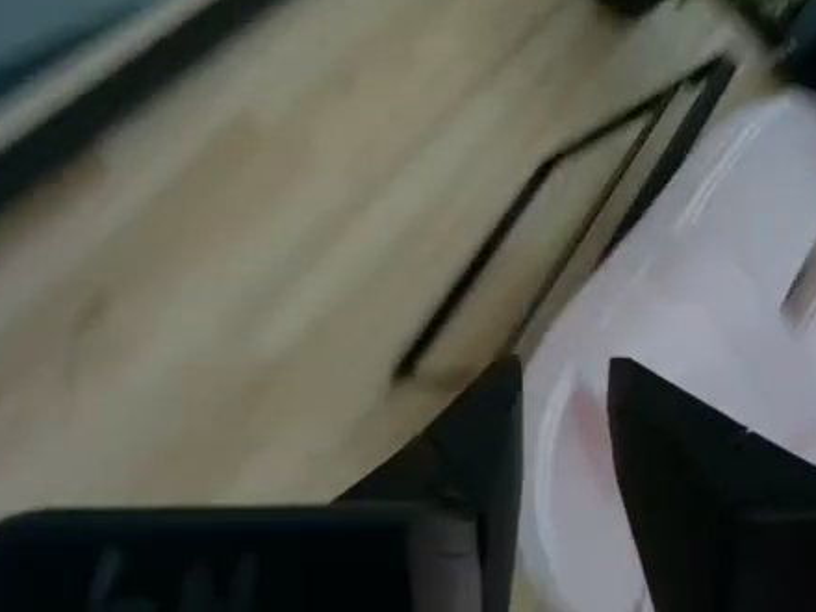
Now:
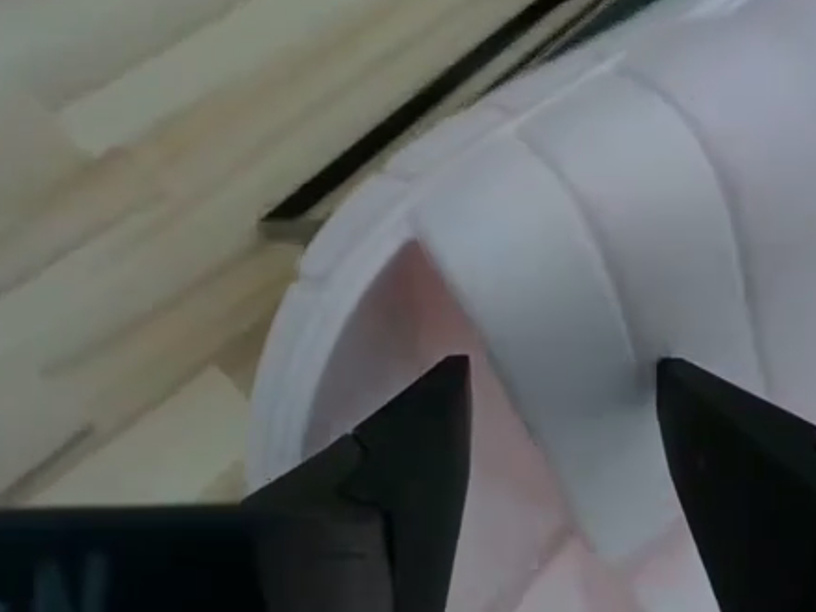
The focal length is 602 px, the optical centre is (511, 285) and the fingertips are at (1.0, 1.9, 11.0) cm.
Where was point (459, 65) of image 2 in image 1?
[501, 223]
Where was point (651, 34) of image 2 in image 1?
[655, 250]
